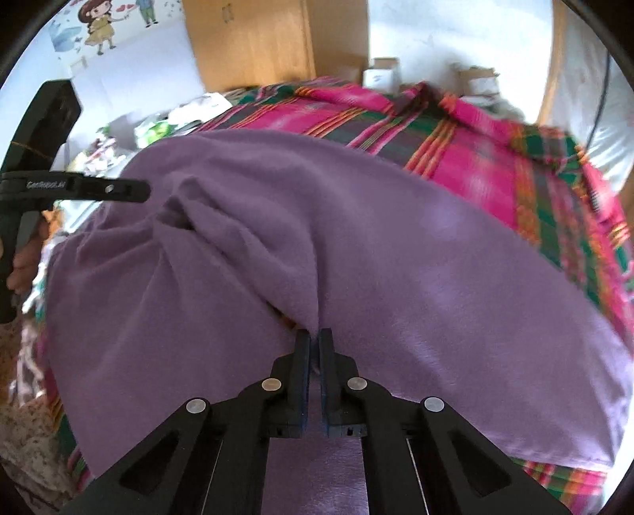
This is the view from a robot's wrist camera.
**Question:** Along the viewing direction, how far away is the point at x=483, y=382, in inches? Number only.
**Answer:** 4.5

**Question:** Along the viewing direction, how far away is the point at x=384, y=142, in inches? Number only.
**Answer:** 10.5

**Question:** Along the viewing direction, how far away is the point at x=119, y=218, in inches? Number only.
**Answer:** 8.7

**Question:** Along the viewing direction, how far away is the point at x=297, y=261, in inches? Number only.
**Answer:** 6.3

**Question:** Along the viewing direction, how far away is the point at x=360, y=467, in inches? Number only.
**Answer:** 3.8

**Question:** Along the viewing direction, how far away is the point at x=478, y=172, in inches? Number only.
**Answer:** 9.0

